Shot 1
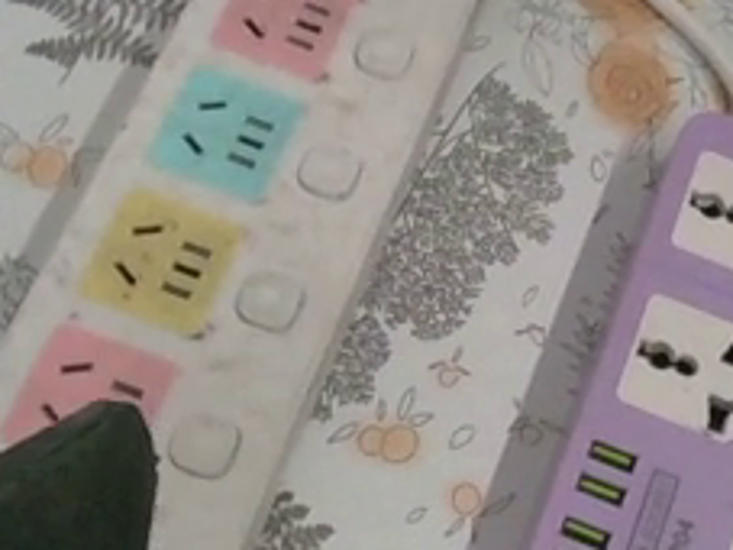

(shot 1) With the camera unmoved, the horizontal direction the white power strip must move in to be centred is right.
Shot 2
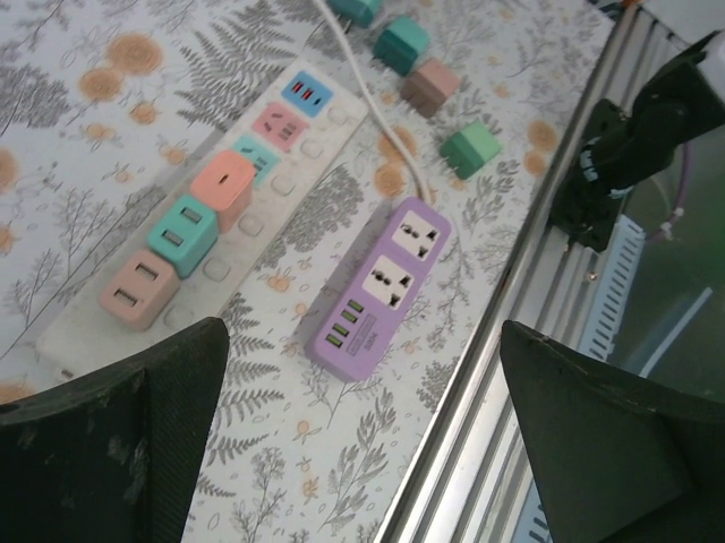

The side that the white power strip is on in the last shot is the left.
